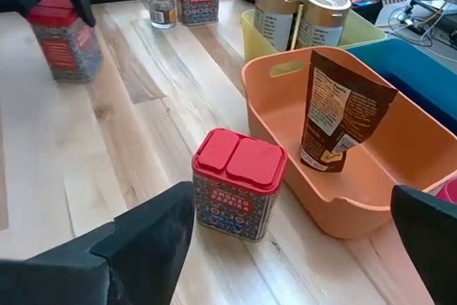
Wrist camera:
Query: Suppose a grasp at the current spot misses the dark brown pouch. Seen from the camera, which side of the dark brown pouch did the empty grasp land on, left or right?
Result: left
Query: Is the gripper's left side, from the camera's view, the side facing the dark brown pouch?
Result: no
